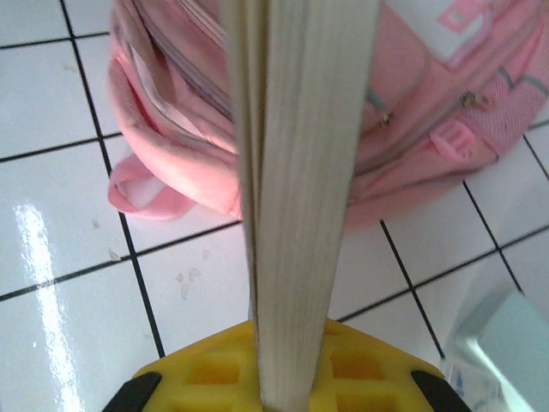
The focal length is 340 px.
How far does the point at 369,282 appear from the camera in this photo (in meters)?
0.276

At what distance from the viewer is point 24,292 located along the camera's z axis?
0.743 ft

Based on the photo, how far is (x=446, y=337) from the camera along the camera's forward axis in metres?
0.275

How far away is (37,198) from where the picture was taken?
0.245 metres

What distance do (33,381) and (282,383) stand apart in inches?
9.29

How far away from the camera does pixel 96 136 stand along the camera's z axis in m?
0.267

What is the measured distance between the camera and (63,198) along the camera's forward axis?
0.249 metres

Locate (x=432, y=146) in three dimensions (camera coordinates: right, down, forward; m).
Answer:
(0.133, -0.053, 0.284)

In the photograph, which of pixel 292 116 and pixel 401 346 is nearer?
pixel 292 116

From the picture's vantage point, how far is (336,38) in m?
0.038

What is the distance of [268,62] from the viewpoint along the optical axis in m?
0.041

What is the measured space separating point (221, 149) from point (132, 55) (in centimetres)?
8.7

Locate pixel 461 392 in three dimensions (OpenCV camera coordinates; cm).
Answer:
(14.1, 13.8, 25.3)

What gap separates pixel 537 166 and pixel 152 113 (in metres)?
0.375

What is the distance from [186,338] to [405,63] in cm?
27.1

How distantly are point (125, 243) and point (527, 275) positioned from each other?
34.8 cm

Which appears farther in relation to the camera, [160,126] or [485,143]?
[485,143]

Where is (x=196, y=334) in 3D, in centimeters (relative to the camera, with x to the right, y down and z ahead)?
(-5.5, 8.8, 24.0)

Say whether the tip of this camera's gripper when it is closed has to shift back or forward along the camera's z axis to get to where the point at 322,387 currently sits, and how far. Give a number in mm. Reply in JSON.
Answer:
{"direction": "back", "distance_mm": 35}

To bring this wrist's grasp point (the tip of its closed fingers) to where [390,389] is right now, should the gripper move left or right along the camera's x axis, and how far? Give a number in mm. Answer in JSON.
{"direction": "right", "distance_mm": 18}

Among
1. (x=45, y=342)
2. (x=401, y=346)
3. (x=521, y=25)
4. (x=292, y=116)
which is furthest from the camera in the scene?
(x=521, y=25)

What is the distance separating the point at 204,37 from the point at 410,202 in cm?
20.8

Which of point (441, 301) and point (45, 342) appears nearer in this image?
point (45, 342)

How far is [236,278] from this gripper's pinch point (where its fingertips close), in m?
0.167

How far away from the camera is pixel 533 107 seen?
31.4 centimetres

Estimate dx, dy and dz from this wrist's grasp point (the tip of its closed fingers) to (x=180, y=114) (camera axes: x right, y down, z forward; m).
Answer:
(-0.064, -0.097, 0.131)

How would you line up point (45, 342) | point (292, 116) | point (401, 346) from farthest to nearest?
point (401, 346) > point (45, 342) > point (292, 116)
